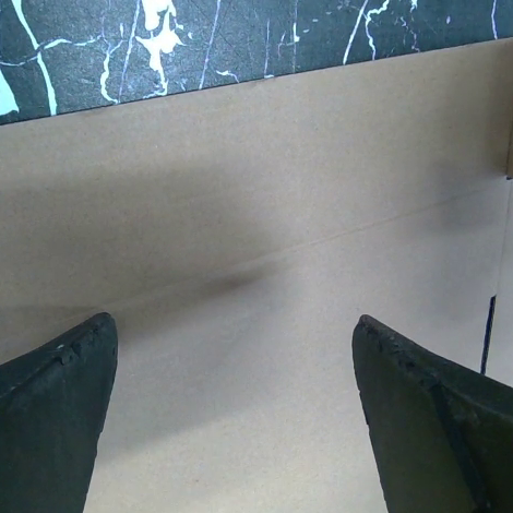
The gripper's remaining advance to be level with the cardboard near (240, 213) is 3.2 cm.
